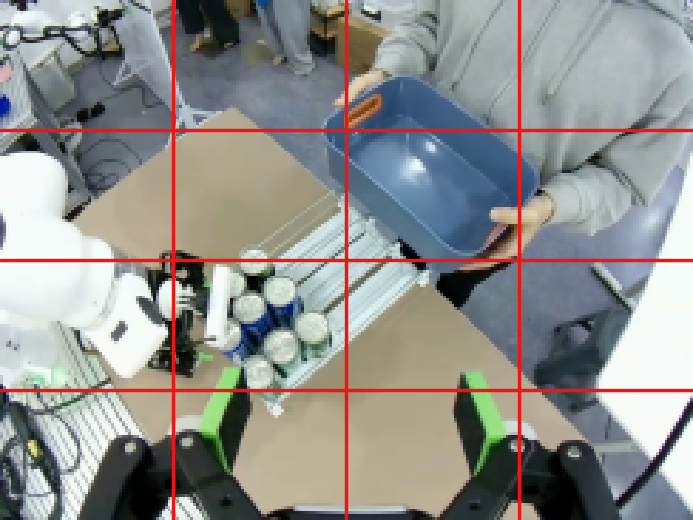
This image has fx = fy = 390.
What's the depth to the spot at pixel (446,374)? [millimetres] Close to 673 mm.
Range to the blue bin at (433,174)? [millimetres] It's about 599 mm away.
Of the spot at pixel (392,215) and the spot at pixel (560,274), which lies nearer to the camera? The spot at pixel (392,215), by the look of it.
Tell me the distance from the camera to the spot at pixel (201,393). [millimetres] Close to 642 mm.
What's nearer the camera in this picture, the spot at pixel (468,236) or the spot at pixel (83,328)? That would be the spot at pixel (83,328).
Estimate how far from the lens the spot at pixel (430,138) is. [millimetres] I'd say 617 mm.
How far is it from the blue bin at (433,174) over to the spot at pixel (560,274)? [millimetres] 1512 mm
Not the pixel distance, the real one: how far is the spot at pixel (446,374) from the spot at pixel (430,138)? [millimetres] They're about 415 mm apart.
